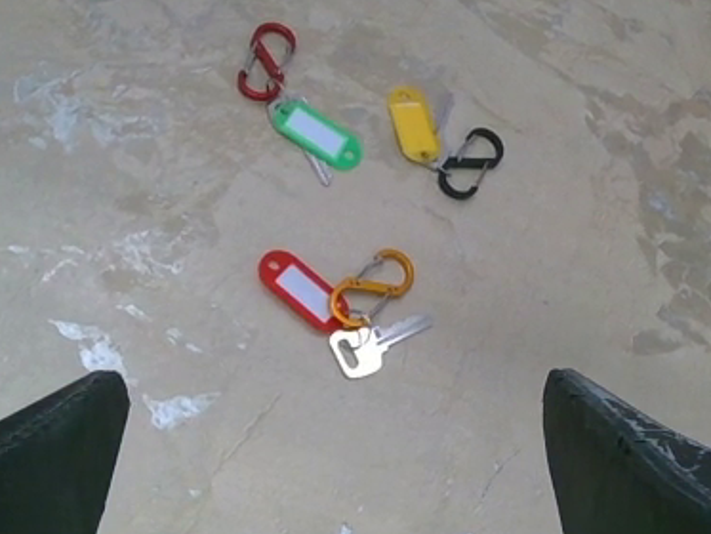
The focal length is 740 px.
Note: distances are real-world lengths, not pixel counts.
Measured point to point, the point at (187, 523) and the point at (191, 10) are 255 millimeters apart.
Measured from the camera, the point at (122, 185) is 341 millimeters away.
The distance between the lens and the point at (462, 348) is 358 millimeters.
In this image, the depth of the point at (683, 164) is roughly 449 millimeters.
Of the point at (635, 168) and the point at (187, 523), nearest the camera position is the point at (187, 523).
From the lens, the point at (191, 10) is about 390 millimeters away.
